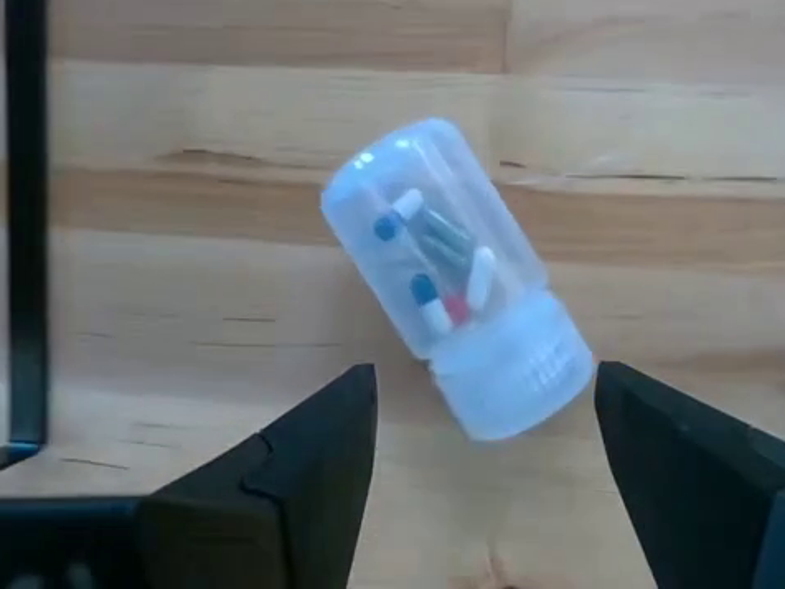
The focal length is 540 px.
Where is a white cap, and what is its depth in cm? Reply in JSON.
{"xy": [512, 367], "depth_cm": 10.2}
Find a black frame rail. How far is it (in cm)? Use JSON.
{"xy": [17, 80], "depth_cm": 14.5}
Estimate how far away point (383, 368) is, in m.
0.141
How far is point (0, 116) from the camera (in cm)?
14.6
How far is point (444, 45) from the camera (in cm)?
13.4
